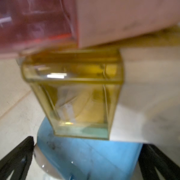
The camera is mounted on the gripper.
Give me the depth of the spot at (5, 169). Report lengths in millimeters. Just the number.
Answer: 61
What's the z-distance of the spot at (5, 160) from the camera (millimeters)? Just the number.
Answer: 64
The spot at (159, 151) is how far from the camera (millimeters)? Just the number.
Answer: 81
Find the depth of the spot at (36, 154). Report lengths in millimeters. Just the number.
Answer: 90
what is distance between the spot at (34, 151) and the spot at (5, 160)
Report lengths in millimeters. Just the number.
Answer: 30
